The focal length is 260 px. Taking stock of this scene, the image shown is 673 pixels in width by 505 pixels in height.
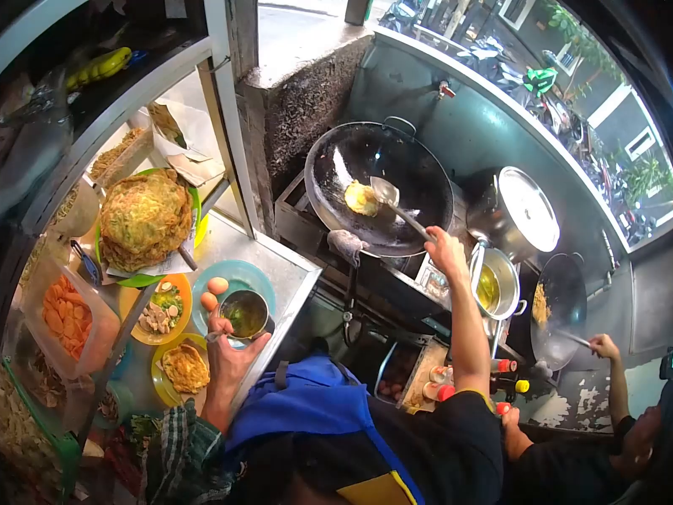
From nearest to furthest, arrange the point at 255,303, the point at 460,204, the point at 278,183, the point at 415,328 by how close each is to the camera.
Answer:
the point at 255,303 < the point at 278,183 < the point at 460,204 < the point at 415,328

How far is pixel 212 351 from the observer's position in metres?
0.372

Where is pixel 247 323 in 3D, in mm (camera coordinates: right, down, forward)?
(-176, 141, 479)

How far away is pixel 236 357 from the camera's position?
38.2 cm

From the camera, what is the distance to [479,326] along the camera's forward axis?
40.5 cm

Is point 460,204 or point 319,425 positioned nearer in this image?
point 319,425

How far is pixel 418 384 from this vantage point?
68.0 cm

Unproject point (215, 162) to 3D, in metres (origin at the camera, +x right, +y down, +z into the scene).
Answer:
(-0.220, -0.169, 0.422)

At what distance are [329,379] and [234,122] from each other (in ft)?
1.675

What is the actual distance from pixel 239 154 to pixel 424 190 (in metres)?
0.631

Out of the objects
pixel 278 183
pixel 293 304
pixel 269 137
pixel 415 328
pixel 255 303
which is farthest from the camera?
pixel 415 328

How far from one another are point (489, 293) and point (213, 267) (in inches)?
33.56

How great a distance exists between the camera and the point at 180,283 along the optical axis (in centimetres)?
58.3

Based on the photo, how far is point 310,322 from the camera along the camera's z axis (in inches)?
53.88

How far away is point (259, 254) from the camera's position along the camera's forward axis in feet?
2.233

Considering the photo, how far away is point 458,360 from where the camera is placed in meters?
0.401

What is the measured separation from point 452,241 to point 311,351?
1114 millimetres

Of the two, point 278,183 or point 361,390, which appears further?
point 278,183

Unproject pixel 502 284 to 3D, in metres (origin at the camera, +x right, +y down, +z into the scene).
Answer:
(0.555, 0.100, 0.726)

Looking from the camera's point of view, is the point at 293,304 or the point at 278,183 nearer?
the point at 293,304

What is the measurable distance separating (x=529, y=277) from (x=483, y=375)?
803mm

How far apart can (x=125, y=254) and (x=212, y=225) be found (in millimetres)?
388

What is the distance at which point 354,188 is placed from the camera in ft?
2.749
